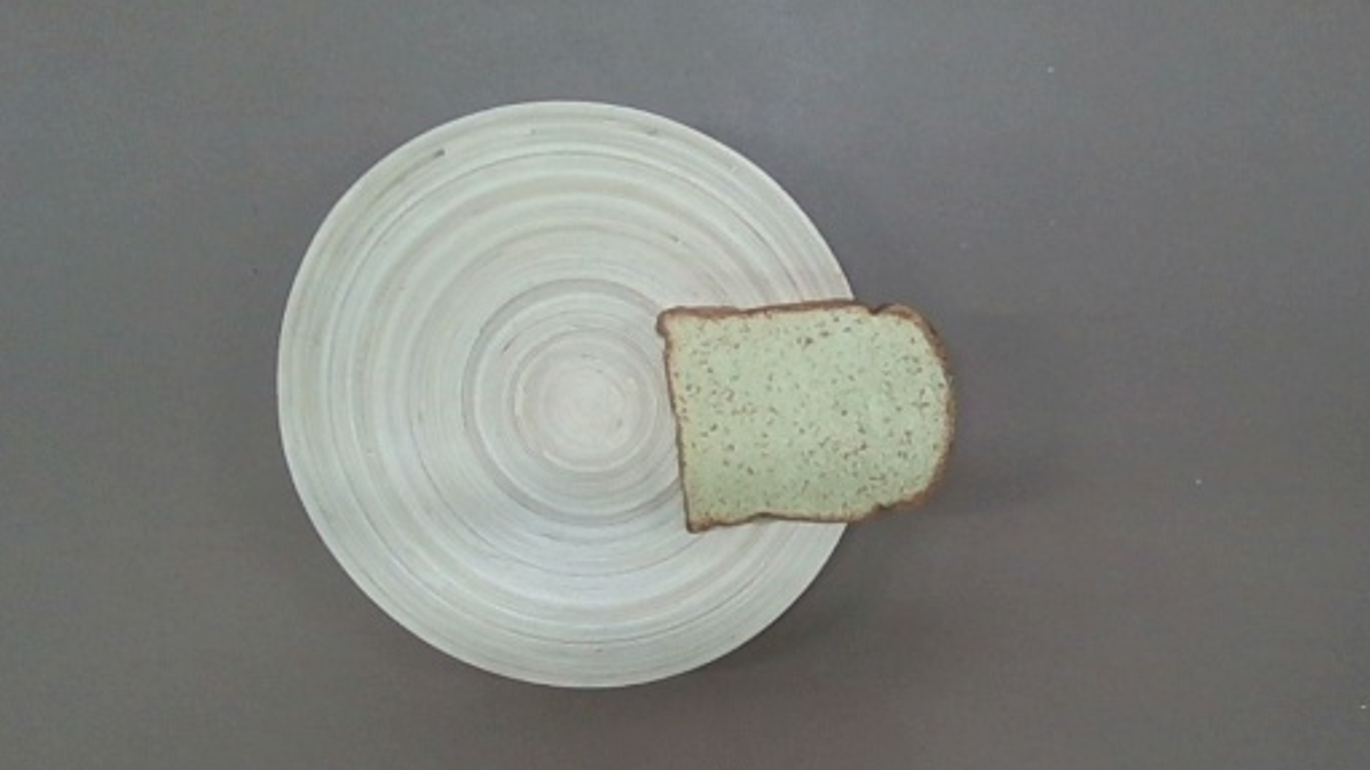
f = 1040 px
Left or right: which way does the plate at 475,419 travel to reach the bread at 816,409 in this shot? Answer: right
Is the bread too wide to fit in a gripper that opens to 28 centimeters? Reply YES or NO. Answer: NO.
